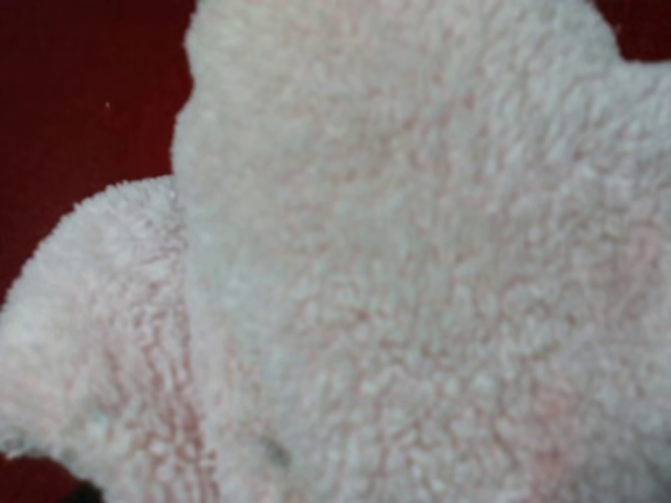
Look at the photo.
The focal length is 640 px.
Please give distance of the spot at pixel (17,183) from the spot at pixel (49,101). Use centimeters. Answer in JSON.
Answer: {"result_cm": 2.1}
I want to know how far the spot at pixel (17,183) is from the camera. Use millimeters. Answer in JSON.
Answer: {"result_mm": 153}
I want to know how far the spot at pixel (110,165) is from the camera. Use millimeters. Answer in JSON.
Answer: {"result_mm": 151}
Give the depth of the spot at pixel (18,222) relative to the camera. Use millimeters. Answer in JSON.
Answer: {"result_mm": 151}
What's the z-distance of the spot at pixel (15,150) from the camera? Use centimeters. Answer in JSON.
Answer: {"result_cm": 15.4}
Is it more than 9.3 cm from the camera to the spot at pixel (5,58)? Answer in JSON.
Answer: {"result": true}
